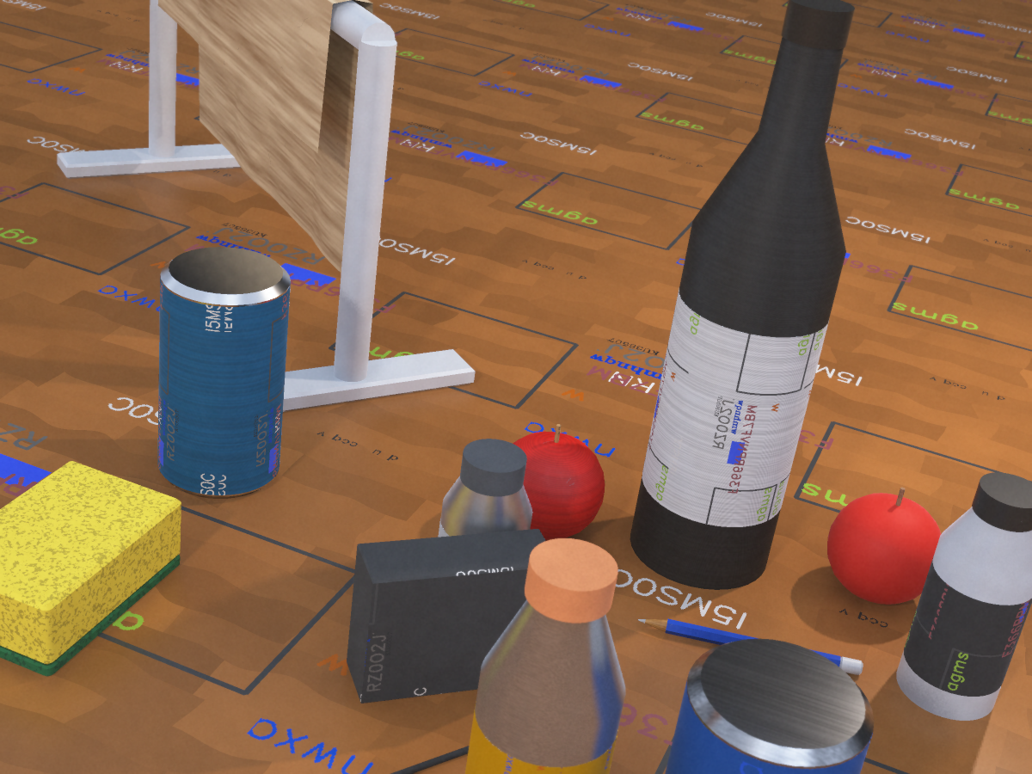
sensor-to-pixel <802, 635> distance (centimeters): 75
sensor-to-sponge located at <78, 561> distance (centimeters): 66
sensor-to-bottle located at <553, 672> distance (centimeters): 49
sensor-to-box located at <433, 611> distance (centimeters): 64
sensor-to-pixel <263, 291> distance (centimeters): 74
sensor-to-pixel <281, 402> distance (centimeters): 79
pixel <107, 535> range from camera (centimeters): 68
